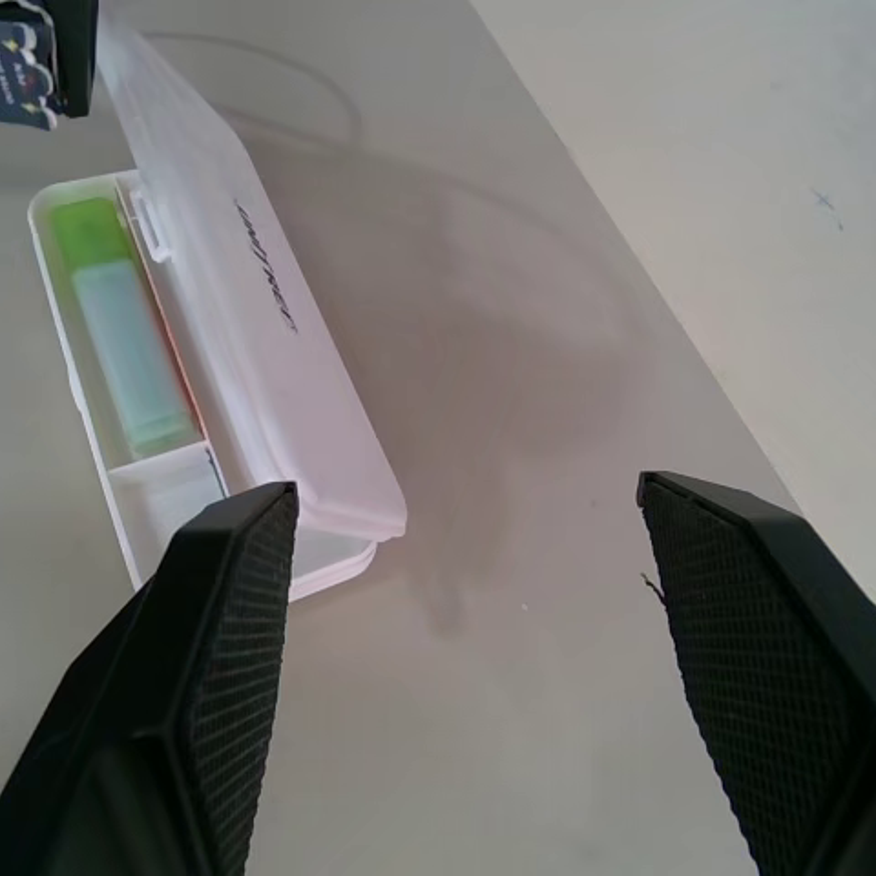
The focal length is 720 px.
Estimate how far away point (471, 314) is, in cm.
33.9
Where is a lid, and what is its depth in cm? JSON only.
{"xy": [247, 347], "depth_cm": 20.1}
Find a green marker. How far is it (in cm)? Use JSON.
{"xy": [130, 345], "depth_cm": 29.2}
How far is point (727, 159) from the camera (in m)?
0.42
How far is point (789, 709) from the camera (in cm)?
6.7
